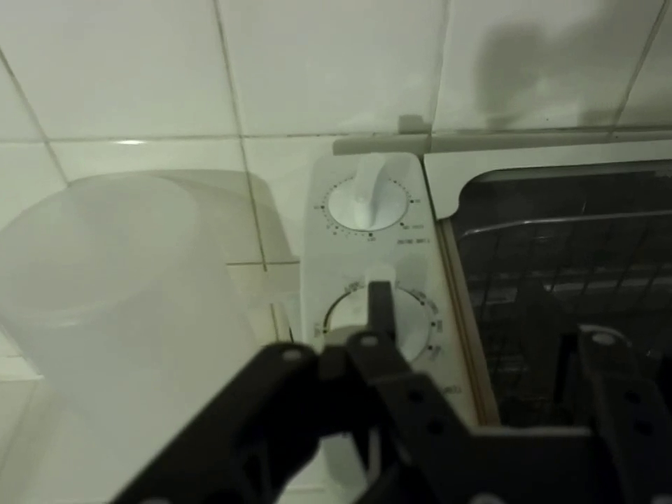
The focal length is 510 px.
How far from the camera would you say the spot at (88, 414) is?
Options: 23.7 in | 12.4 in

12.4 in

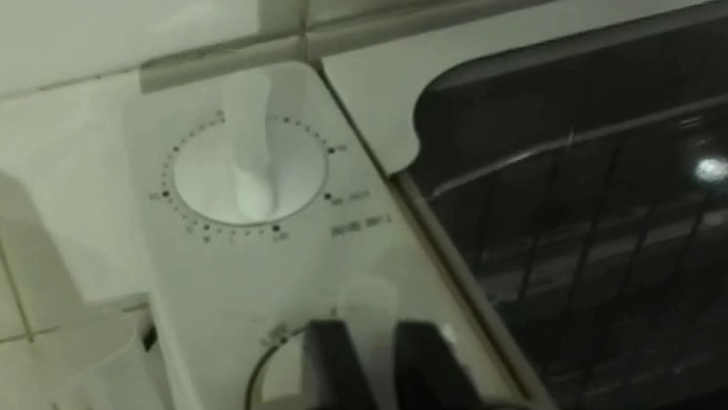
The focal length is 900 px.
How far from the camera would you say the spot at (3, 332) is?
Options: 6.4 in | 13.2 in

13.2 in

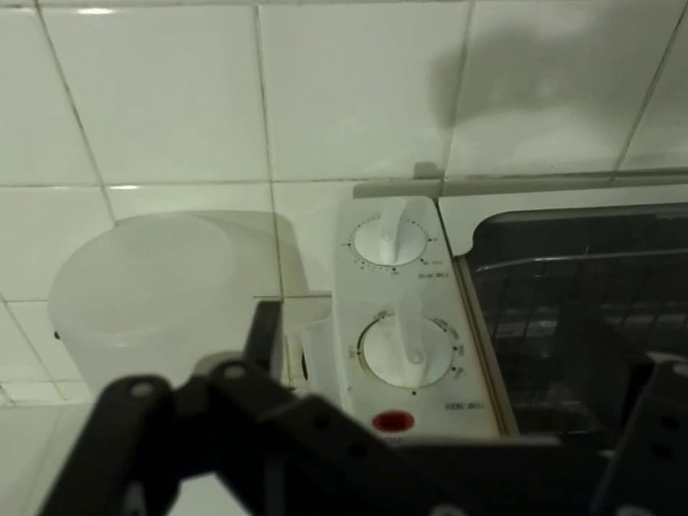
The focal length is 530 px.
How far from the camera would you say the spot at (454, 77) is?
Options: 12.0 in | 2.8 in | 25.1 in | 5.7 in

12.0 in

